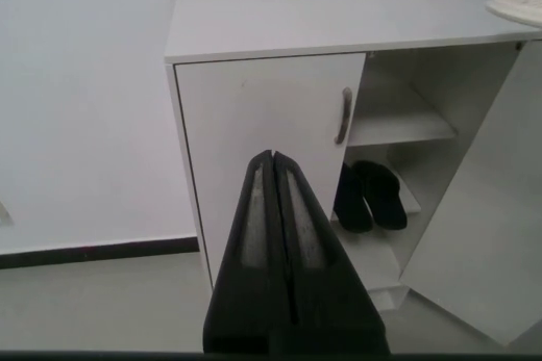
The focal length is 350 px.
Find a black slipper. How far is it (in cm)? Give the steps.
Position in the image: (382, 185)
Edges: (366, 201), (399, 187)
Size in pixels = √((399 - 366)² + (201 - 187)²) = 36 px
True size ≈ 8.1 cm
Distance from the camera = focal length · true size / size in pixels = 350 · 8.1 / 36 = 78.8 cm
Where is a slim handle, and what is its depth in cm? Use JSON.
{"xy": [340, 137], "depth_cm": 48.8}
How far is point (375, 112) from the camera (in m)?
0.662
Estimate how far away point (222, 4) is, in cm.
51.9
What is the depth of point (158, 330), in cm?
89.9
